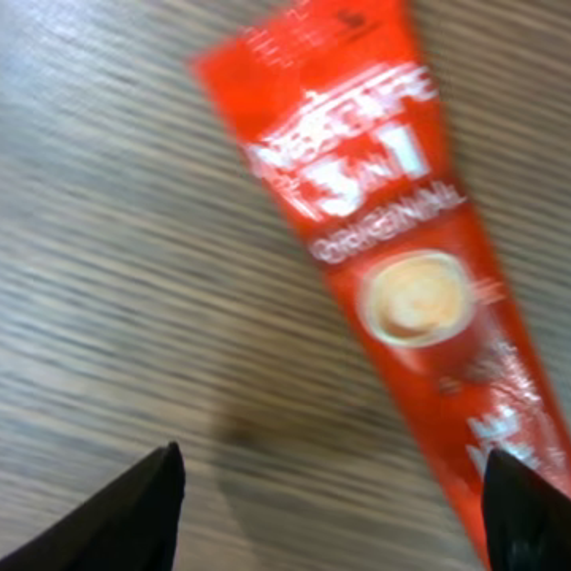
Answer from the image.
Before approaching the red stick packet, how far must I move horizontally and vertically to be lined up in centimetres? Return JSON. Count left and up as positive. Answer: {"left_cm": 0.2, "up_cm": 6.5}
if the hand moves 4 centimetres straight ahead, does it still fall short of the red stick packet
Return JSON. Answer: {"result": false}
